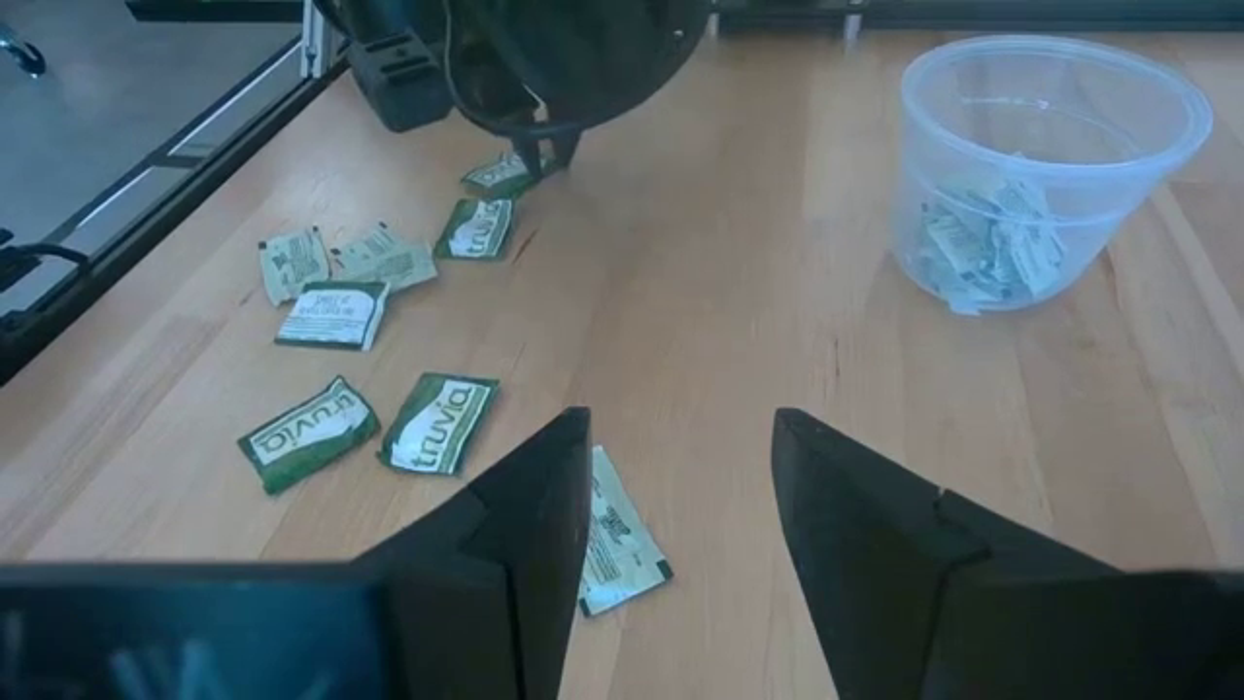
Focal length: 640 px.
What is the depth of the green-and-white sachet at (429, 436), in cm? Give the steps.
True size ≈ 4.8 cm
Opposite edges: (412, 470), (461, 375)
Size in the image = √((461 - 412)² + (470 - 375)²) = 107 px
Distance from the camera = focal length · true size / size in the image = 640 · 4.8 / 107 = 28.7 cm
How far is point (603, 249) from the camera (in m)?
0.339
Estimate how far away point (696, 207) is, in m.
0.358
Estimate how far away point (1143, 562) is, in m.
0.208
